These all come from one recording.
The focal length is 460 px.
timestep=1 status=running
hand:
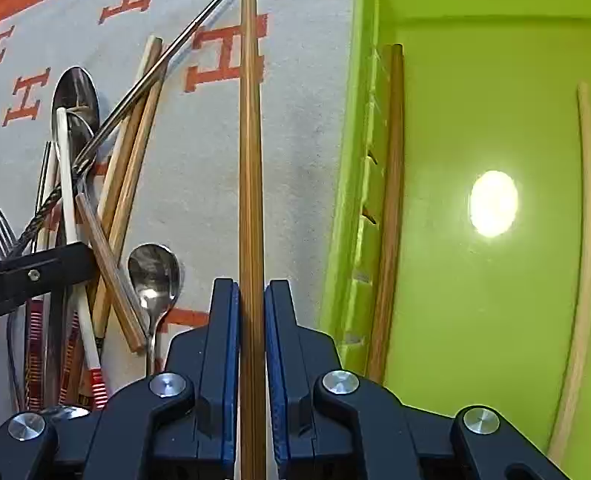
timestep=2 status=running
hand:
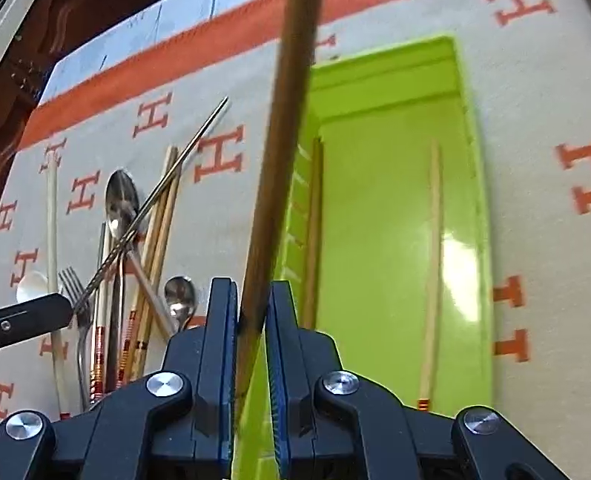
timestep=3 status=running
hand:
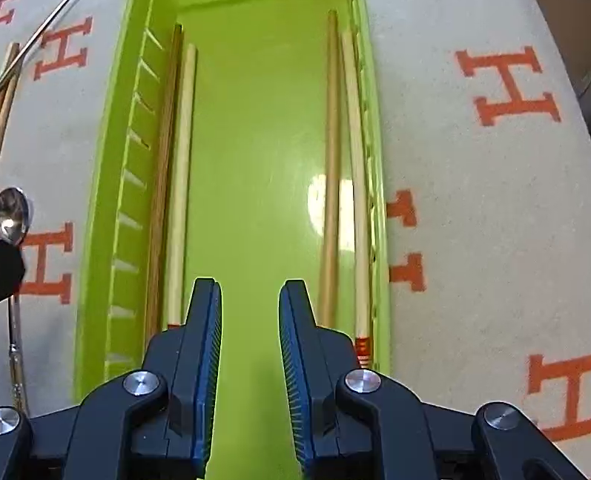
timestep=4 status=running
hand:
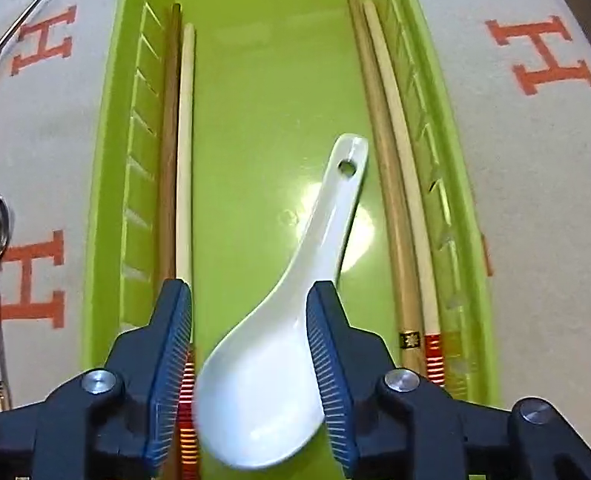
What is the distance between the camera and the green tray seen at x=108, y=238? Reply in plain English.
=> In camera coordinates, the green tray seen at x=108, y=238 has a depth of 5.5 in.
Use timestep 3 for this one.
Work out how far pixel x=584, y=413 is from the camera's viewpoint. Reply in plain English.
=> Pixel x=584, y=413 appears at a camera distance of 6.4 in.
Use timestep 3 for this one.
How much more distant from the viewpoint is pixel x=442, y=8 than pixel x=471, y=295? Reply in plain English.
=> The range offset of pixel x=442, y=8 beyond pixel x=471, y=295 is 1.3 in.
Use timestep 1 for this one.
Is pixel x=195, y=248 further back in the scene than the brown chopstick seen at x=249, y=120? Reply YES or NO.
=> YES
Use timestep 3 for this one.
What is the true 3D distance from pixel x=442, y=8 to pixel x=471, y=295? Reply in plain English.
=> The distance from pixel x=442, y=8 to pixel x=471, y=295 is 6.0 in.
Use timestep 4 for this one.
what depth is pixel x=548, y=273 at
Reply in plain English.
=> The distance from the camera to pixel x=548, y=273 is 6.2 in.
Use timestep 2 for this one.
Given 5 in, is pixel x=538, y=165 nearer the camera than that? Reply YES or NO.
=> NO
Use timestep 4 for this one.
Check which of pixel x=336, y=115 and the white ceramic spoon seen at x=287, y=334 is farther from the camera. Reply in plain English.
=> For pixel x=336, y=115 versus the white ceramic spoon seen at x=287, y=334, the deeper object is pixel x=336, y=115.
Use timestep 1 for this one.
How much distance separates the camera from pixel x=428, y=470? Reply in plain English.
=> The camera sees pixel x=428, y=470 at a depth of 2.7 in.
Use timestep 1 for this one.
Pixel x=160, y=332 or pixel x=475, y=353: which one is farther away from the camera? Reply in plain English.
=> Between pixel x=475, y=353 and pixel x=160, y=332, the one that lies farther from the camera is pixel x=160, y=332.
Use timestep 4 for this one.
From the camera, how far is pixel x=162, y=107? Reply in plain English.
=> The distance between the camera and pixel x=162, y=107 comes out to 7.4 in.
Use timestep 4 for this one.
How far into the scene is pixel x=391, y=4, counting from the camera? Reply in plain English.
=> The distance between the lens and pixel x=391, y=4 is 6.6 in.
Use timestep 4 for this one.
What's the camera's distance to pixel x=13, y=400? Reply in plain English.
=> From the lens, pixel x=13, y=400 is about 6.7 in away.
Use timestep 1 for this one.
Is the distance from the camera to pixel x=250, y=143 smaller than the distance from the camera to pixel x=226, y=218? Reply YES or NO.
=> YES
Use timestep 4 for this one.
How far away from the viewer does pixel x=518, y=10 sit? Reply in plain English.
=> From the lens, pixel x=518, y=10 is about 7.4 in away.
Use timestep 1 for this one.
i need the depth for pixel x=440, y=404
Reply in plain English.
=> The distance between the lens and pixel x=440, y=404 is 5.9 in.
